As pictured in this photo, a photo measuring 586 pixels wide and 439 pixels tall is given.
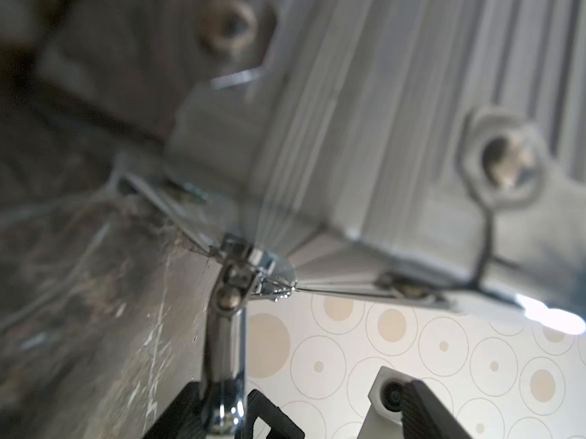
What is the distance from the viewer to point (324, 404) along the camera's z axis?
55.4 centimetres

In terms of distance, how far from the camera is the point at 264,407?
0.191 meters

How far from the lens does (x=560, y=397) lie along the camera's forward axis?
581 millimetres

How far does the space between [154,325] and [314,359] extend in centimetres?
49.8

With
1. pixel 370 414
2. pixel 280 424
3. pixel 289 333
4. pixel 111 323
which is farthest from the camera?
pixel 289 333

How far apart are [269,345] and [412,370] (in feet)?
0.890

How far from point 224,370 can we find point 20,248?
0.049m

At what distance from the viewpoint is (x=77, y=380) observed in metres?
0.069

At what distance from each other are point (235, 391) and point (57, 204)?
2.21 inches

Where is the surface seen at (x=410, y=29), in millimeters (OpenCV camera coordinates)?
(14, -21, 37)

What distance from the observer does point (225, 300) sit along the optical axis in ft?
0.236

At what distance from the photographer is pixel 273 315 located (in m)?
0.569

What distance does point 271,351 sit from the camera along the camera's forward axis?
1.836ft

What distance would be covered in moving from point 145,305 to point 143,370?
4.7 cm

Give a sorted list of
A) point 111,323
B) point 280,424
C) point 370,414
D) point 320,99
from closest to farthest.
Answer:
1. point 320,99
2. point 111,323
3. point 280,424
4. point 370,414

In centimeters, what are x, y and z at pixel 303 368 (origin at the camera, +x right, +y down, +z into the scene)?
(1.9, 25.1, 56.0)

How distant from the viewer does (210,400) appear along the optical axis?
0.242ft

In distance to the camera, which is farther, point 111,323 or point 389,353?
point 389,353

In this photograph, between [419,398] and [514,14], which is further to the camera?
[419,398]

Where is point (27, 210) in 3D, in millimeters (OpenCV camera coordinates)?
(-31, -1, 37)

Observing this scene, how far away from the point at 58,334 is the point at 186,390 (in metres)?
0.046

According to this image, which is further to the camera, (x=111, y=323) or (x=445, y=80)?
(x=111, y=323)

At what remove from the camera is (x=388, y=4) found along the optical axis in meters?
0.037
